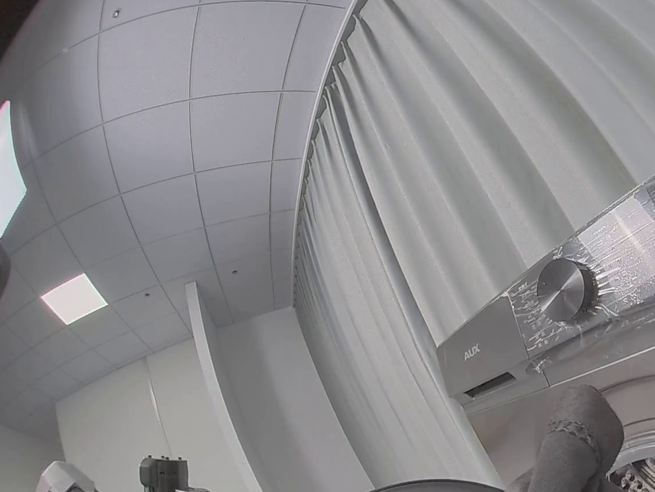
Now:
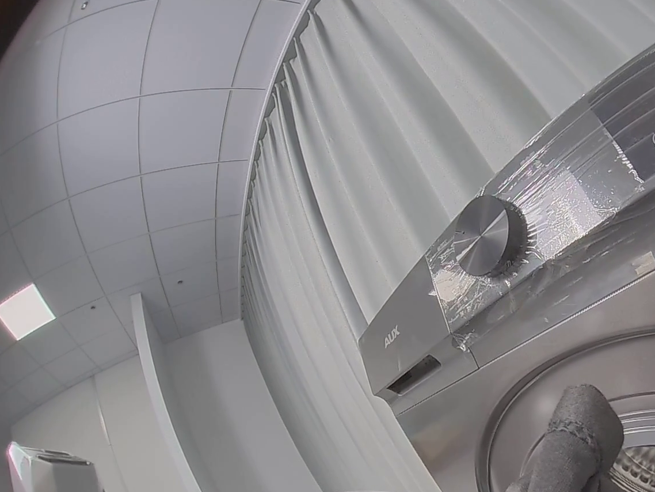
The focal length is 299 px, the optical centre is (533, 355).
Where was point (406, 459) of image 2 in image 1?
[454, 446]
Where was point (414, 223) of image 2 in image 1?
[471, 230]
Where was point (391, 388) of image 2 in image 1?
[467, 393]
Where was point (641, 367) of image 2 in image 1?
out of view
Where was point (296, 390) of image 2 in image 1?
[348, 377]
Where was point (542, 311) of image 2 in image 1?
[605, 350]
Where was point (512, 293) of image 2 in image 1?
[583, 336]
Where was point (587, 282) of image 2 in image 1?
[641, 334]
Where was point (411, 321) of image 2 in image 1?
[491, 342]
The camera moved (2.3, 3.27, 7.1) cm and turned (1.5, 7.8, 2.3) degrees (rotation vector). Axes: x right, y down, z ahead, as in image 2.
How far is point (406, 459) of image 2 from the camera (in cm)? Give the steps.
In image 1: (454, 446)
Lens distortion: too large to triangulate
Estimated depth ≈ 130.1 cm
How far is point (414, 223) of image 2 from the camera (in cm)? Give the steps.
In image 1: (471, 230)
Lens distortion: too large to triangulate
Estimated depth ≈ 81.4 cm
